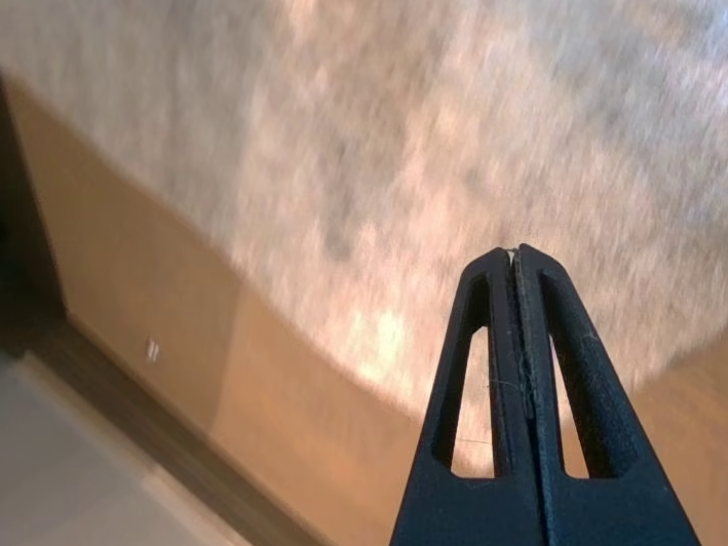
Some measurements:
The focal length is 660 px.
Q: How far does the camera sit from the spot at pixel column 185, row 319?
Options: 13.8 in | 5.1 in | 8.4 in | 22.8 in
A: 22.8 in
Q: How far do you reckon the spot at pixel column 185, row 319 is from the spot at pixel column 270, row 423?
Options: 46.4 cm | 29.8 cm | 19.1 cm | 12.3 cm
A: 12.3 cm
